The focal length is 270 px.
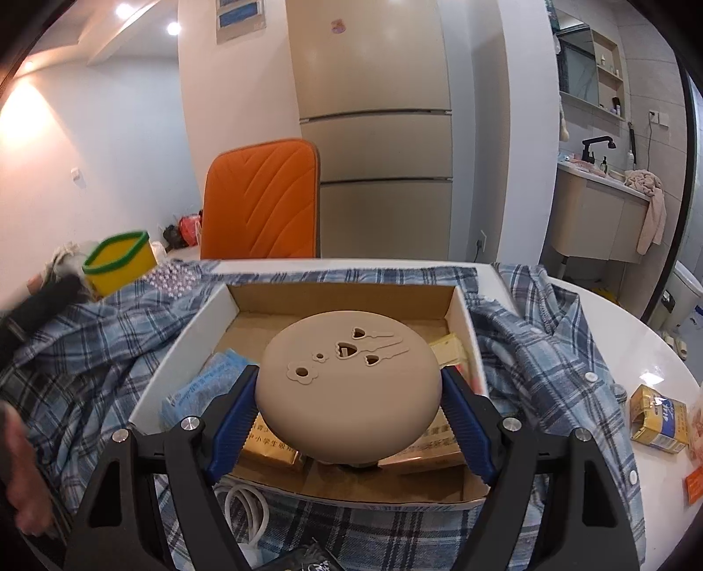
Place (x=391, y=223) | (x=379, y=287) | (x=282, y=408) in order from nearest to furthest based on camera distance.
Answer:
(x=282, y=408) < (x=379, y=287) < (x=391, y=223)

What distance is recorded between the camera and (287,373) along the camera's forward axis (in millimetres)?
100

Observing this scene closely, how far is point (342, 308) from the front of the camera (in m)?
0.27

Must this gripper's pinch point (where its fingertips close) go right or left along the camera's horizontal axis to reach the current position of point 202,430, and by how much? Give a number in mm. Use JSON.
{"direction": "left", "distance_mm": 48}

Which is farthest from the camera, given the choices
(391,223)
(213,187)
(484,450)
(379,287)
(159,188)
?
(159,188)

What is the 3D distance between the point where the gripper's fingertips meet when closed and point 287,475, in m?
0.10

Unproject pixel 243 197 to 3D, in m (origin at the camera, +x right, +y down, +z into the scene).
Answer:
(-0.207, -0.191, 0.467)

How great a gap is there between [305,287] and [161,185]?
10.105 ft

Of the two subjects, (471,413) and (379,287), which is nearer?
(471,413)

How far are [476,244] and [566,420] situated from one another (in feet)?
4.43

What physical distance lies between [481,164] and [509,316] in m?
1.23

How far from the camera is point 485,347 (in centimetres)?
20.8

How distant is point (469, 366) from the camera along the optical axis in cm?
17.2

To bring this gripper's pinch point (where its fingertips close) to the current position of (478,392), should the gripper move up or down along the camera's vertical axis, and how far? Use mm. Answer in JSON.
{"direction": "down", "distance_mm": 23}

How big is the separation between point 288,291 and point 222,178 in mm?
383

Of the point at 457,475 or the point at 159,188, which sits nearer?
the point at 457,475

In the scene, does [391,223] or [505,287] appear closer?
[505,287]

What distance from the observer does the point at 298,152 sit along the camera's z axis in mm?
373

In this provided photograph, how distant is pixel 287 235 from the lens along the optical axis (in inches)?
16.34

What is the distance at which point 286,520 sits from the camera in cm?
12.3

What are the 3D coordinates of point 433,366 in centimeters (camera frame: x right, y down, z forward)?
(3.3, 2.9, 10.3)

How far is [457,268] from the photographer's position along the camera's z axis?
0.33 m

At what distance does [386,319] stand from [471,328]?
0.10 meters

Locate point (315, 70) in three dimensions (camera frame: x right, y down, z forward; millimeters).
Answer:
(-120, -760, 669)

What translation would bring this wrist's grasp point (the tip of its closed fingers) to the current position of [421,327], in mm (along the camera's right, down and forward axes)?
(66, -7, 122)

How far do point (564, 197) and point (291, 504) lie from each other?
1385mm

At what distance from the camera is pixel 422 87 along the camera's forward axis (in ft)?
2.19
